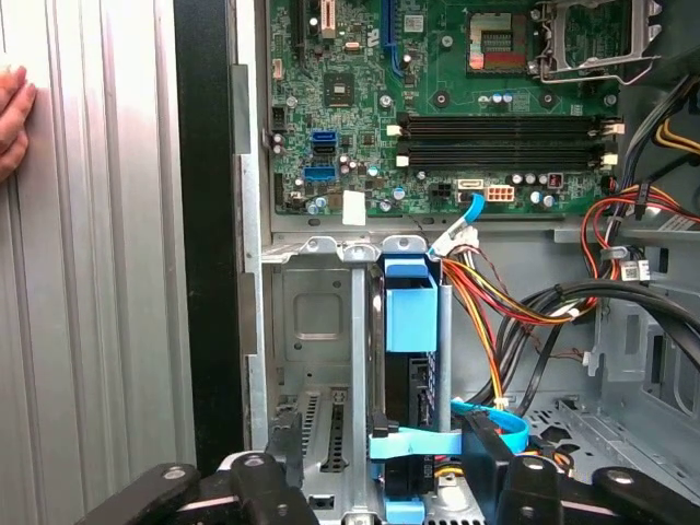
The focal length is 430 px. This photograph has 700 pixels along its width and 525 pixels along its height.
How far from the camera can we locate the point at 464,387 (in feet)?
1.117

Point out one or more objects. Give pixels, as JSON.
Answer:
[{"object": "blue flat cable", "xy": [420, 443]}]

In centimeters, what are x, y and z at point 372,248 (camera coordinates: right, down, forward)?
(0.9, -0.8, 17.4)

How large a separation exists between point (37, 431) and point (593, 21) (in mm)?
523

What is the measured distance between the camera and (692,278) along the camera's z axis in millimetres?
241

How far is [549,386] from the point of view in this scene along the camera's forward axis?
0.342 meters

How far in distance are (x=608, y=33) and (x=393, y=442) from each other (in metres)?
0.313

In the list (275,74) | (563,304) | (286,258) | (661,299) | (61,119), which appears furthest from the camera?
(61,119)

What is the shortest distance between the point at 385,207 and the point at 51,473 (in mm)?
346

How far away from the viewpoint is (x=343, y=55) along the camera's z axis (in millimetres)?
302

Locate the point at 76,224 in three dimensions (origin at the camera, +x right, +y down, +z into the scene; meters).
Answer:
(-0.211, -0.033, 0.331)

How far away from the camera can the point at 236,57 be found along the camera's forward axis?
0.157m

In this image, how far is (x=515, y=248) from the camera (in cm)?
32.9

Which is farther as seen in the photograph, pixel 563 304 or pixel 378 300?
pixel 563 304

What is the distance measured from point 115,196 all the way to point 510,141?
29.6cm

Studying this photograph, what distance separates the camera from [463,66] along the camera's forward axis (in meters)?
0.302

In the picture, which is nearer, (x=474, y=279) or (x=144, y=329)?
(x=474, y=279)

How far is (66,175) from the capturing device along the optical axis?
327 mm
